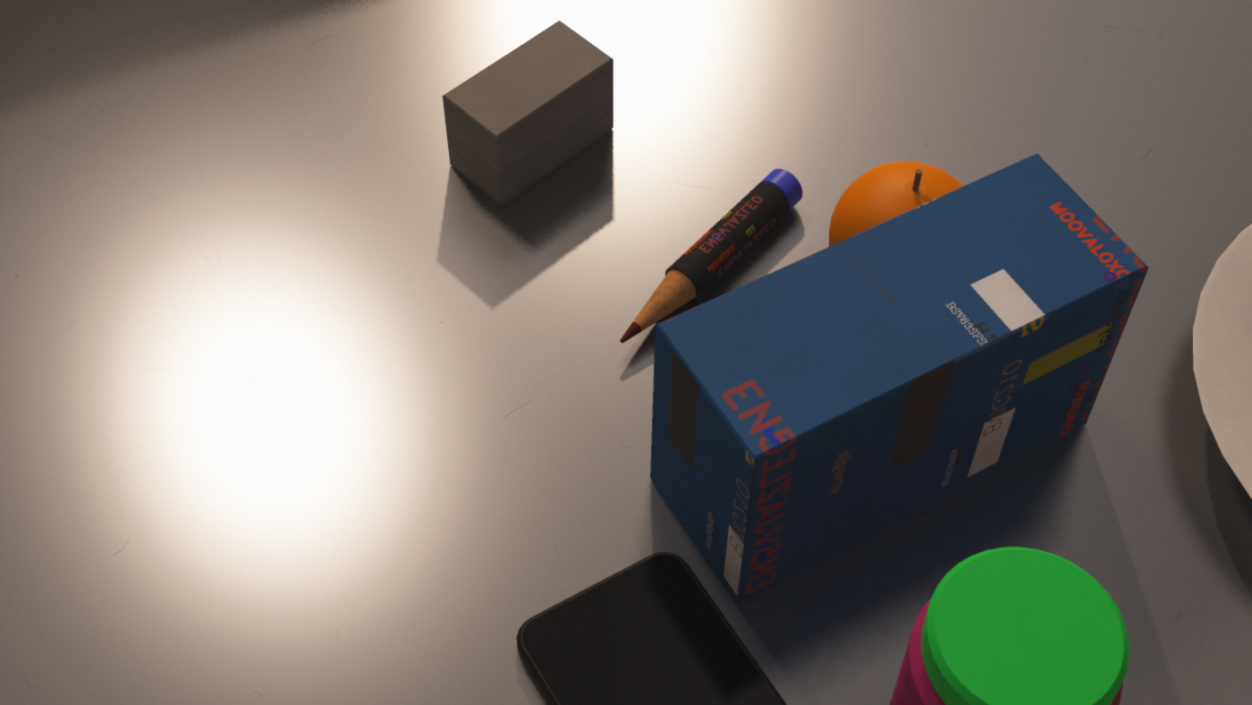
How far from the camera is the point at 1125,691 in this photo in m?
0.581

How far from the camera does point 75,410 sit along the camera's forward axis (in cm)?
64.9

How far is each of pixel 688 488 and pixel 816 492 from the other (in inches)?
2.03

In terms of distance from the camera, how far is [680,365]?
1.800ft

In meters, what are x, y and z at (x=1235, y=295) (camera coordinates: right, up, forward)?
(0.240, 0.022, 0.661)

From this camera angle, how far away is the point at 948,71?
76.4cm

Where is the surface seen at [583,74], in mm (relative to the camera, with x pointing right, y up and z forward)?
(-18, 116, 701)

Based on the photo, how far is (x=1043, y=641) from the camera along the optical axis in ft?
1.561

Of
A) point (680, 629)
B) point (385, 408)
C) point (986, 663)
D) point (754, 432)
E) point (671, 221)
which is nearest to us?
point (986, 663)

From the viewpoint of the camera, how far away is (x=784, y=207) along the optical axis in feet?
2.292

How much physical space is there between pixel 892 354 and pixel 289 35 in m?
0.364

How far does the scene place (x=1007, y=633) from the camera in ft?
1.566

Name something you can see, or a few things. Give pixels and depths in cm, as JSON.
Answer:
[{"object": "marker", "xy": [720, 248], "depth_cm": 67.9}, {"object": "block", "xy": [529, 111], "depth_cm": 68.8}]

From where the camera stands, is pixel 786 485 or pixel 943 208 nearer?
pixel 786 485

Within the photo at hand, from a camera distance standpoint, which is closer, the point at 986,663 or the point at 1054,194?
the point at 986,663

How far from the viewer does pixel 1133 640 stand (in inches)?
23.35

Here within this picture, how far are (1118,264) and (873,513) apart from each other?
0.123 m

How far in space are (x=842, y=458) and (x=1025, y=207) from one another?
0.372 feet
